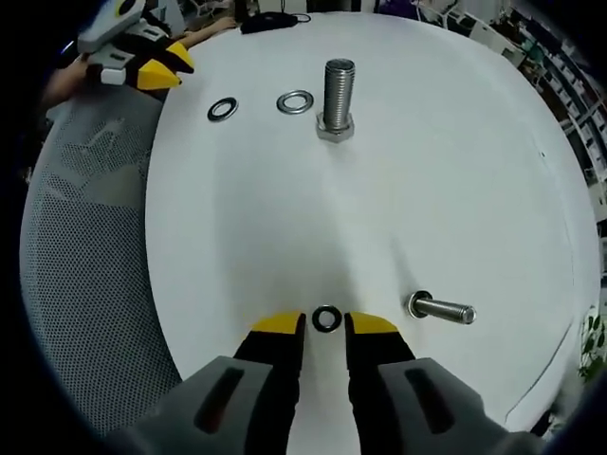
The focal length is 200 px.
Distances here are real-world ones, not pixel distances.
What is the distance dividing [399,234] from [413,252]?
0.057 ft

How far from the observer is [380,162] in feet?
0.49

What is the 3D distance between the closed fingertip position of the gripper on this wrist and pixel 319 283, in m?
0.02

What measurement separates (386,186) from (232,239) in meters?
0.12

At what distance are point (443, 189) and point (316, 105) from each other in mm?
139

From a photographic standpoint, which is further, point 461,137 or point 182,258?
point 461,137

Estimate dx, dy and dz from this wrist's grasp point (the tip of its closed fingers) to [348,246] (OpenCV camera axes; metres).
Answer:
(0.010, -0.041, 0.007)

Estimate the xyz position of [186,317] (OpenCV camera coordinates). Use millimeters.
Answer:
(-104, 72, 122)

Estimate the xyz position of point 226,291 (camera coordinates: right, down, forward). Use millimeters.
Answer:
(-65, 47, 128)

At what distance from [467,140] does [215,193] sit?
0.26 metres

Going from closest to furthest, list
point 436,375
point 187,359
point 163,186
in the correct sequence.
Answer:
point 436,375
point 187,359
point 163,186

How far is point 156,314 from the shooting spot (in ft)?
0.40

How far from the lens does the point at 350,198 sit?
0.14m

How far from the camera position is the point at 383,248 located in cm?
13.4

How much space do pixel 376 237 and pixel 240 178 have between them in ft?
0.37

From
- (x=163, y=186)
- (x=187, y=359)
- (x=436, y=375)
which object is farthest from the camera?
(x=163, y=186)

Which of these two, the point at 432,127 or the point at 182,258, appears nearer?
the point at 182,258

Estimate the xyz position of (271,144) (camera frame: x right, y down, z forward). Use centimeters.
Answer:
(-3.8, -6.9, 15.6)

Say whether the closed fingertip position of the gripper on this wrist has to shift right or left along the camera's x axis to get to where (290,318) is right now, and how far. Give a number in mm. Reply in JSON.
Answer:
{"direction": "left", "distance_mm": 25}

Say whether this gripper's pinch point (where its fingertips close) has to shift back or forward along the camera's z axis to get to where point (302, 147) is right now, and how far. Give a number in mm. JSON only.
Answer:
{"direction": "forward", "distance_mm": 27}

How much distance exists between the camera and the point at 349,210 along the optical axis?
5.56 inches

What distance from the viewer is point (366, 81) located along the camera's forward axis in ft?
0.58

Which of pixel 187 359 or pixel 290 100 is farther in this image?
pixel 290 100

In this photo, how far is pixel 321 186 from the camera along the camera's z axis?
0.15 meters

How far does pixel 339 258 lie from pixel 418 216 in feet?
0.23

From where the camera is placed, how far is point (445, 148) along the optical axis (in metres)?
0.16

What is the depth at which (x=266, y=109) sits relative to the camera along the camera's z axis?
167mm
